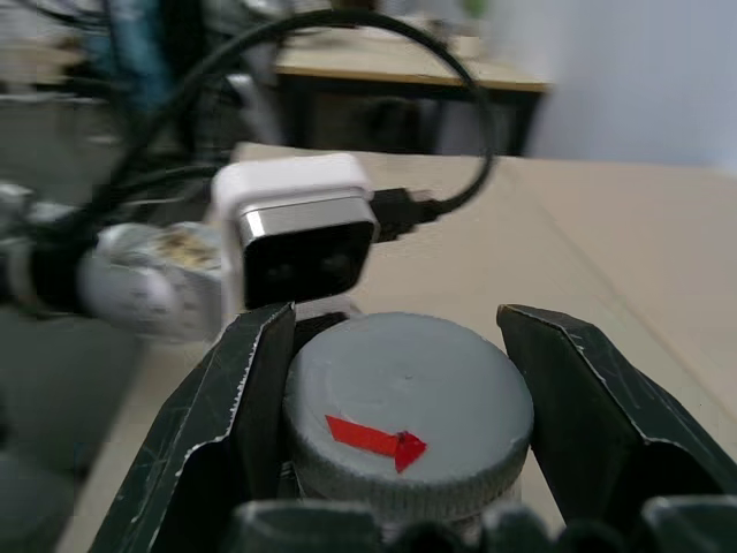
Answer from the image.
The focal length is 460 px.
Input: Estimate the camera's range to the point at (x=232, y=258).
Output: 13.5 centimeters
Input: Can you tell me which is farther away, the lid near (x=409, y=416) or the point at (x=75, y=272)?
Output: The point at (x=75, y=272)
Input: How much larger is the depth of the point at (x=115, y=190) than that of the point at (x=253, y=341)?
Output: 10.5 centimeters
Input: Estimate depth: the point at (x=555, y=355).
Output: 7.8 centimeters
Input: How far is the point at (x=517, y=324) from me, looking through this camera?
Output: 9.5 centimeters
